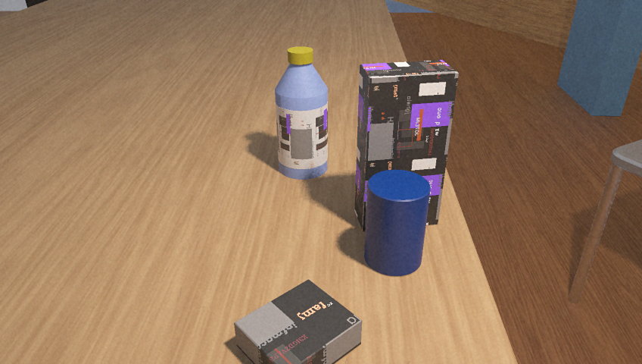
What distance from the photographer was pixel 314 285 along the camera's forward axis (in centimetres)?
42.1

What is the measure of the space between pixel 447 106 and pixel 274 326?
25.7 centimetres

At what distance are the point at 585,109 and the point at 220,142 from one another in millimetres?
2429

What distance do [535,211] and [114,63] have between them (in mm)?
1448

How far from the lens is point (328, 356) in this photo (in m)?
0.373

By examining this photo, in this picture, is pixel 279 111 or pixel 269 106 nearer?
pixel 279 111

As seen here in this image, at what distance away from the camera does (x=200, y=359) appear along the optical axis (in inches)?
15.30

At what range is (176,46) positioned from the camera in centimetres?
118.3

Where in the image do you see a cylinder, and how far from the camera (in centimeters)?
[396, 221], 44.0 centimeters

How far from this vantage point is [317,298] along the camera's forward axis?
0.408 meters

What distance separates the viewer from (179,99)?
0.878m

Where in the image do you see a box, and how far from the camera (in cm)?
(404, 125), 47.7 cm

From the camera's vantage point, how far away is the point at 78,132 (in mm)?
760

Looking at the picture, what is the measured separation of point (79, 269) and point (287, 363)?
251mm

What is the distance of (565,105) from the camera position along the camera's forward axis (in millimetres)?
2667

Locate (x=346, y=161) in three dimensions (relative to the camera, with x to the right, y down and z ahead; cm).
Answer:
(3.4, -2.7, 67.3)

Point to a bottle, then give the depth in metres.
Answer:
(301, 117), 0.590 metres

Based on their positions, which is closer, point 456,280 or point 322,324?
point 322,324

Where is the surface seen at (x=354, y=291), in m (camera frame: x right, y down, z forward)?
(0.031, 0.100, 0.454)

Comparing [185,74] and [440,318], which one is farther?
[185,74]
